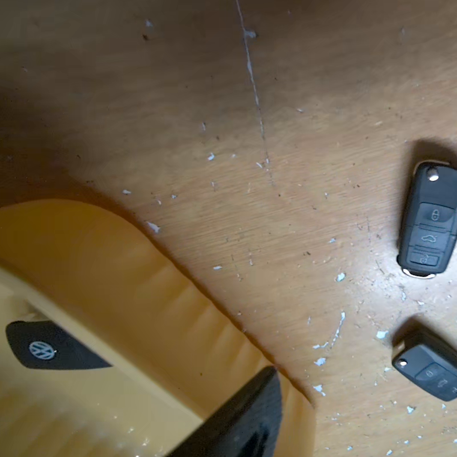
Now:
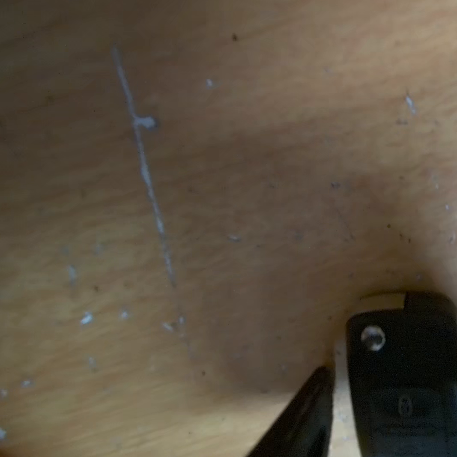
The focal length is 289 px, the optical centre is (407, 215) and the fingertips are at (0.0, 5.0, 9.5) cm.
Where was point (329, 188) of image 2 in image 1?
[356, 82]
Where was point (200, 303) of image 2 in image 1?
[278, 150]
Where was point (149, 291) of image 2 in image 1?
[248, 141]
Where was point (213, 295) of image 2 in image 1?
[286, 146]
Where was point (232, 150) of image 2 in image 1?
[300, 55]
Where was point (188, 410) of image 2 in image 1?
[269, 218]
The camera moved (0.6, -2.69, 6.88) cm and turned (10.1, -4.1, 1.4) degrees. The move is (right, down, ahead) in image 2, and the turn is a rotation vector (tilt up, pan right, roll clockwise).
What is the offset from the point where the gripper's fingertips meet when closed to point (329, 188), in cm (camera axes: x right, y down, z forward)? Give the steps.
Same point in image 1: (356, 82)
Lens distortion: small
Without the rotation = (356, 82) rotated by (-10.1, 4.1, -1.4) degrees = (377, 142)
Shift in x = 377 - 329 = 48 px
Pixels from centre = 377 - 407 = -30 px
Depth = (focal length · move right - pixels from centre · move ahead) / shift = (289 · 0.6 - (-30) · 6.88) / 48 = (173.4 - (-206.4)) / 48 = 379.8 / 48 = 7.9 cm
Right of the camera = (x - centre x) · depth / focal length = (329 - 407) · 7.9 / 289 = -2.1 cm
Down from the camera = (y - centre y) · depth / focal length = (188 - 215) · 7.9 / 289 = -0.7 cm
From the fingertips = (right, down, depth) - fingertips = (-2.1, -0.7, 7.9) - (0.0, 5.0, 9.5) = (-2.1, -5.7, -1.6) cm
Between the fingers? no
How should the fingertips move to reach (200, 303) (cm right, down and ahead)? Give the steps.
Same point in image 1: (278, 150)
Lens distortion: small
Without the rotation = (278, 150) rotated by (-10.1, 4.1, -1.4) degrees = (304, 206)
Shift in x = 304 - 200 = 104 px
Pixels from centre = 304 - 407 = -103 px
Depth = (focal length · move right - pixels from centre · move ahead) / shift = (289 · 0.6 - (-103) · 6.88) / 104 = (173.4 - (-708.64)) / 104 = 882.04 / 104 = 8.5 cm
Right of the camera ≈ -6.1 cm
Down from the camera ≈ 2.4 cm
From the fingertips = (right, down, depth) - fingertips = (-6.1, 2.4, 8.5) - (0.0, 5.0, 9.5) = (-6.1, -2.6, -1.0) cm
Between the fingers? no
